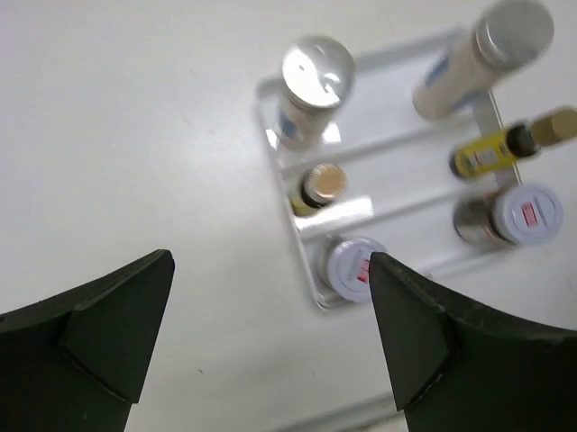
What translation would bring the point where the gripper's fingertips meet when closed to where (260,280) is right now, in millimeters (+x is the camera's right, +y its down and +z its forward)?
(-20, 56, 273)

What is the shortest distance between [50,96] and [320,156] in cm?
32.8

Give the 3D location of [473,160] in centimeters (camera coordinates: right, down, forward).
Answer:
(21.3, -6.5, 39.0)

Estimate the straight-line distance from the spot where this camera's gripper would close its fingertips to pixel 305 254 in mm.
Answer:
271

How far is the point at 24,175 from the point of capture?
409 millimetres

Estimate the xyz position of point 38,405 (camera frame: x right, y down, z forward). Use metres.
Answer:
(-0.050, 0.038, 0.072)

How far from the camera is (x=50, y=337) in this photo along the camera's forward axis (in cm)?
7.3

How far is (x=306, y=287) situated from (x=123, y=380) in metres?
0.331

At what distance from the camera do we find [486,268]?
1.452 feet

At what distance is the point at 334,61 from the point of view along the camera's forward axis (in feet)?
0.921

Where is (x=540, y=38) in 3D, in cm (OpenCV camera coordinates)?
(21.4, -15.0, 29.0)

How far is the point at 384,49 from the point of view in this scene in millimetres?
438

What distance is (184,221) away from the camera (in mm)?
420

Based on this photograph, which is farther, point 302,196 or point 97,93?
point 97,93

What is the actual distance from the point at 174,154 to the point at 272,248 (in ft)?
0.535

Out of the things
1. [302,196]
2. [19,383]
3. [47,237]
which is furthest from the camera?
[47,237]

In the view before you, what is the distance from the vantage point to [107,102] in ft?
1.374

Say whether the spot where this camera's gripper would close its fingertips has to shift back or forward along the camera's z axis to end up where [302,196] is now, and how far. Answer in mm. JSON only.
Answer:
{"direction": "forward", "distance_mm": 169}

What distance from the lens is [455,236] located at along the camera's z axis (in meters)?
0.434

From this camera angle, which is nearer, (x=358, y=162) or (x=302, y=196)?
(x=302, y=196)

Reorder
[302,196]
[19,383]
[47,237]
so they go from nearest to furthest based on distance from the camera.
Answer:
[19,383]
[302,196]
[47,237]

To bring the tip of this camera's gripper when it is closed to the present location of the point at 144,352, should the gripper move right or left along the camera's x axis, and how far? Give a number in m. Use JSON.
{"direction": "left", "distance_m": 0.042}

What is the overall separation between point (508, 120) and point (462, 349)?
48.5 cm

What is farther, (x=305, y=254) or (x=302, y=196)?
(x=305, y=254)

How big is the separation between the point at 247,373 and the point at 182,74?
0.367 m

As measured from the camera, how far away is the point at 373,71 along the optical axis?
0.438 metres

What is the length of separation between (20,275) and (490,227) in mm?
521
